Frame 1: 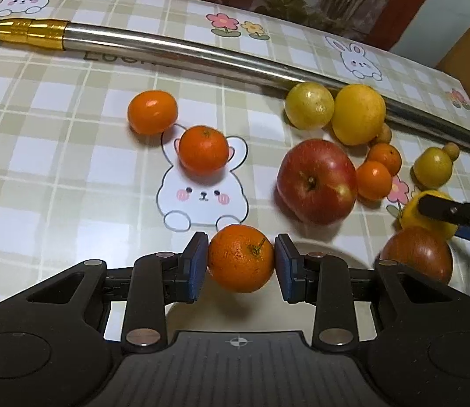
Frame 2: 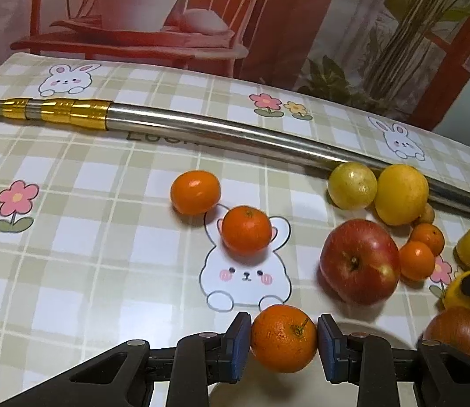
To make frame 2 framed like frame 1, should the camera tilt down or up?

down

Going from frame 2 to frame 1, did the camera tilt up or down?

down

